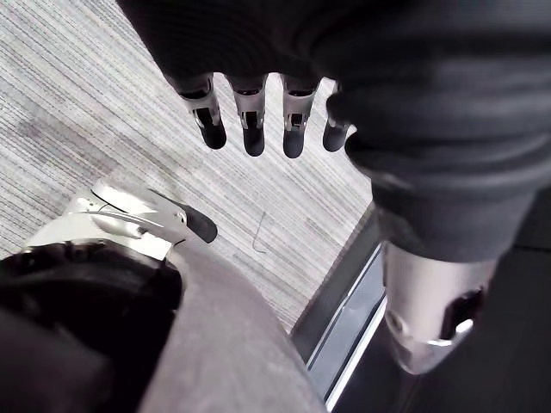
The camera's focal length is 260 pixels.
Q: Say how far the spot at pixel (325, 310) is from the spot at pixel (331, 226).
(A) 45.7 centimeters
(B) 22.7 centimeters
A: (B) 22.7 centimeters
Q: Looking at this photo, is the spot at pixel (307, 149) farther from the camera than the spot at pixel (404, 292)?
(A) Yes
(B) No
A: (A) Yes
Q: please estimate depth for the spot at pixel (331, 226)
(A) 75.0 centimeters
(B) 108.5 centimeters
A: (A) 75.0 centimeters
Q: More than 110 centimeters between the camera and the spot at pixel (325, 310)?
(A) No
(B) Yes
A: (A) No
